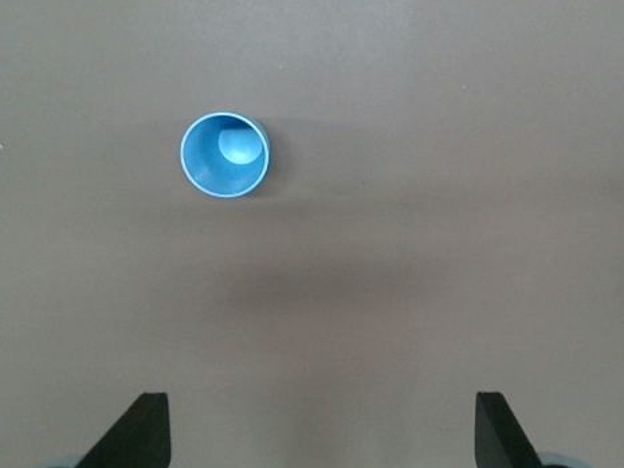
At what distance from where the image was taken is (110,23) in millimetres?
542

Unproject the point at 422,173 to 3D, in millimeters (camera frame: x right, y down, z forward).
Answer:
(127, -70, 589)

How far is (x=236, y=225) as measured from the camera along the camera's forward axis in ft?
2.006

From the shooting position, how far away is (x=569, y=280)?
630mm

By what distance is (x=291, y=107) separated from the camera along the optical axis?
56.8 cm

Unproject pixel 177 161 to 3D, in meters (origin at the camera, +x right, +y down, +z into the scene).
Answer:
(-0.147, -0.081, 0.588)

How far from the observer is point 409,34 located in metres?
0.540

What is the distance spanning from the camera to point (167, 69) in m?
0.556

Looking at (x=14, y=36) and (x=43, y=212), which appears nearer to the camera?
(x=14, y=36)

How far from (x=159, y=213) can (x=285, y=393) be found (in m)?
0.277

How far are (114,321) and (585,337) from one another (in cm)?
59.3

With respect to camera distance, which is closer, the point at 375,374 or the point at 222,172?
the point at 222,172

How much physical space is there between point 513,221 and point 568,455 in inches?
14.30

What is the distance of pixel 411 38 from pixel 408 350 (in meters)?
0.379

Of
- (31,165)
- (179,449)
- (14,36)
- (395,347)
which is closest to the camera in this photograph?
(14,36)

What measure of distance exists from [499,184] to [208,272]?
1.176 ft

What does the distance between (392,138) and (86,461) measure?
501mm

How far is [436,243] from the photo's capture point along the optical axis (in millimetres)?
615

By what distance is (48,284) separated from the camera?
636 millimetres

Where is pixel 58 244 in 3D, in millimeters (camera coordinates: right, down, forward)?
(-288, 11, 620)

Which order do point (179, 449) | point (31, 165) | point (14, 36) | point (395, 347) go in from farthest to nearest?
1. point (179, 449)
2. point (395, 347)
3. point (31, 165)
4. point (14, 36)

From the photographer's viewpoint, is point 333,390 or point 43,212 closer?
point 43,212

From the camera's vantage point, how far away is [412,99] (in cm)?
56.2
